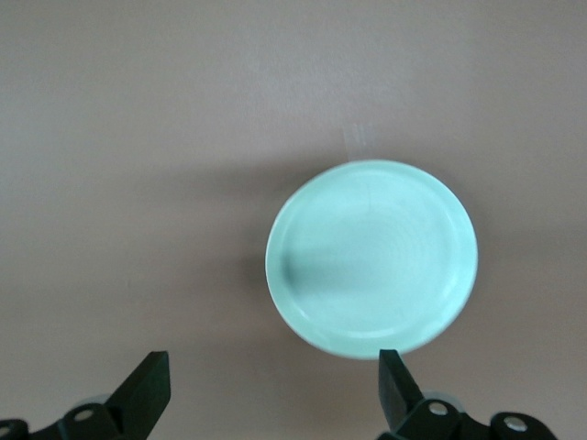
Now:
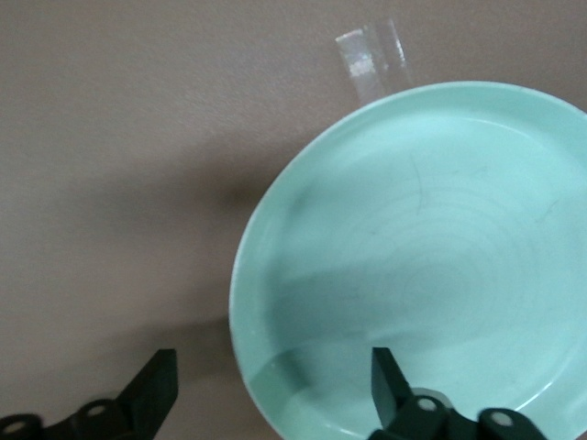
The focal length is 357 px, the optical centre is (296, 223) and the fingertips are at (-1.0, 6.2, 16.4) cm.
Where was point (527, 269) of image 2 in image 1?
[417, 255]
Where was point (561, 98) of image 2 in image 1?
[441, 181]
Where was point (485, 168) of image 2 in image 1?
[403, 200]
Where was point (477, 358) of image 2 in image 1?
[385, 297]
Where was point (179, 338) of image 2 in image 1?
[231, 260]
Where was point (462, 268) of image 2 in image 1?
[384, 248]
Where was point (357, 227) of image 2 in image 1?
[335, 218]
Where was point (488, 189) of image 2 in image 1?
[402, 211]
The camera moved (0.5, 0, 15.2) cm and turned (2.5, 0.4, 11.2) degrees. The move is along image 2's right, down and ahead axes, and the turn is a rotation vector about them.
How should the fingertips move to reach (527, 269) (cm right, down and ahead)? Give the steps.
Same point in image 1: (417, 255)
Lens distortion: small
Without the rotation = (417, 255) rotated by (-2.5, -0.4, -11.2) degrees = (420, 247)
Disparity in x = 420 - 527 = -107 px
Pixels from centre = 420 - 296 = 124 px
Depth = (focal length · move right - pixels from centre · move ahead) / disparity = (357 · 0.5 - 124 · 15.2) / (-107) = (178.5 - 1884.8) / (-107) = -1706.3 / (-107) = 15.9 cm
Right of the camera = (x - centre x) · depth / focal length = (527 - 296) · 15.9 / 357 = 10.3 cm
Down from the camera = (y - centre y) · depth / focal length = (269 - 223) · 15.9 / 357 = 2.0 cm
Offset = (right, down, depth) - fingertips = (10.3, 2.0, 15.9) - (-1.0, 6.2, 16.4) = (11.3, -4.2, -0.5) cm
Between the fingers? no
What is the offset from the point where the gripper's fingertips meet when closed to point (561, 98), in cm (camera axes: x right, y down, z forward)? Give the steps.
Same point in image 1: (441, 181)
Lens distortion: small
Without the rotation = (441, 181) rotated by (-2.5, -0.4, -11.2) degrees = (428, 170)
Disparity in x = 428 - 561 = -133 px
Pixels from centre = 428 - 296 = 132 px
Depth = (focal length · move right - pixels from centre · move ahead) / disparity = (357 · 0.5 - 132 · 15.2) / (-133) = (178.5 - 2006.4) / (-133) = -1827.9 / (-133) = 13.7 cm
Right of the camera ≈ 10.3 cm
Down from the camera ≈ -4.9 cm
Offset = (right, down, depth) - fingertips = (10.3, -4.9, 13.7) - (-1.0, 6.2, 16.4) = (11.3, -11.1, -2.7) cm
Between the fingers? no
